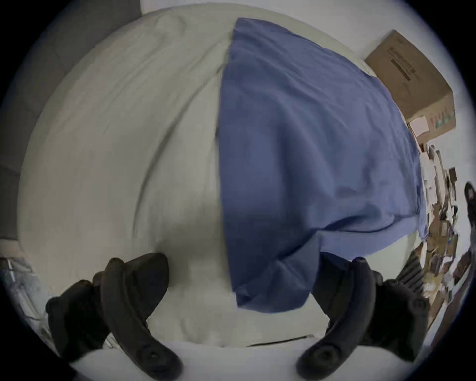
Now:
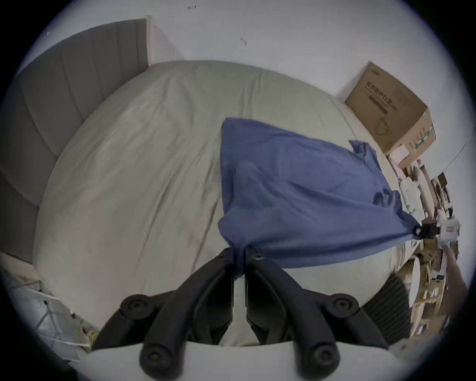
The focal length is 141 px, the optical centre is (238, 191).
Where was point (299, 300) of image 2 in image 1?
on the gripper
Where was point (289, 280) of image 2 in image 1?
on the gripper
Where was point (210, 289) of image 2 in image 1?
on the gripper
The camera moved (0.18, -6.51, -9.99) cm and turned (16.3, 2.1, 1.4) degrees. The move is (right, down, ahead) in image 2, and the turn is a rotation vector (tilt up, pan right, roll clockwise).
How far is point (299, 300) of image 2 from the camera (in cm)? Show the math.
In image 1: it moves with the camera, so can't triangulate
Depth ≈ 4.7 cm
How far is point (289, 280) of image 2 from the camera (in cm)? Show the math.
In image 1: it moves with the camera, so can't triangulate
Depth ≈ 6.3 cm
